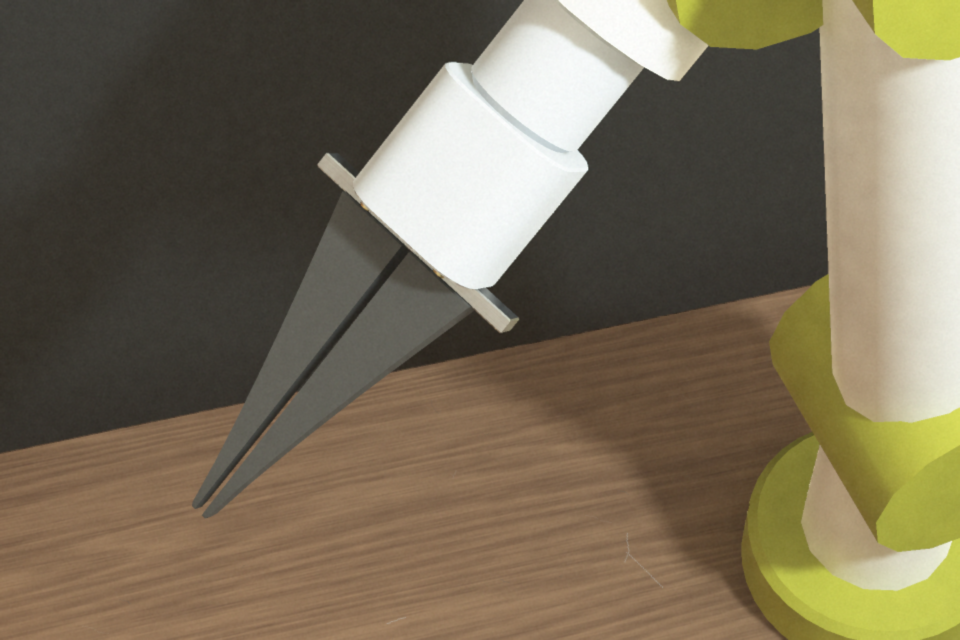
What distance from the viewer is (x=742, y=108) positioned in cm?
119.2

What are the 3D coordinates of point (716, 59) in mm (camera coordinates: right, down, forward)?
(113, -124, 1156)

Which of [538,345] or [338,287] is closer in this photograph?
[338,287]

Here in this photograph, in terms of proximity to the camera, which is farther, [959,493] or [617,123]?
[617,123]

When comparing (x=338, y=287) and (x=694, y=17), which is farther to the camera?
(x=338, y=287)

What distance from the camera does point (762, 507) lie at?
1112mm

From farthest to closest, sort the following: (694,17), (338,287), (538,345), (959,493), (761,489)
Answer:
(538,345) > (761,489) > (959,493) > (338,287) > (694,17)

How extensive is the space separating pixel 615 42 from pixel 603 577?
16.34 inches

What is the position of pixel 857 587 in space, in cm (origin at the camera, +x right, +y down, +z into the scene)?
(17.0, 12.0, 108.9)

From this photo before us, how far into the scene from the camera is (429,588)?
1.12 metres

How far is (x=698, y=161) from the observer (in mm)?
1218

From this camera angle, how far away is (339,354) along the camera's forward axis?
83.5 cm

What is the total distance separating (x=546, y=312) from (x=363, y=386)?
0.47 m

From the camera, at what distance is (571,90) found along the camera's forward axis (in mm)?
788

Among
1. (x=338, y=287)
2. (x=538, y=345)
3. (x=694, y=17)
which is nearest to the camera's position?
(x=694, y=17)

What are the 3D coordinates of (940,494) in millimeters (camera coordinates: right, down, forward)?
(188, 71, 988)

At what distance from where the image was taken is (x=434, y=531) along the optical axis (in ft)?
3.75

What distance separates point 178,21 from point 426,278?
269mm

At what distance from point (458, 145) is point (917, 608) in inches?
15.68

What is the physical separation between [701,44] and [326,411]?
0.18 meters

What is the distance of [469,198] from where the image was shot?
2.611ft

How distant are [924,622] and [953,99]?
36.2 cm

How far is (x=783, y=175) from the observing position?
1.25m
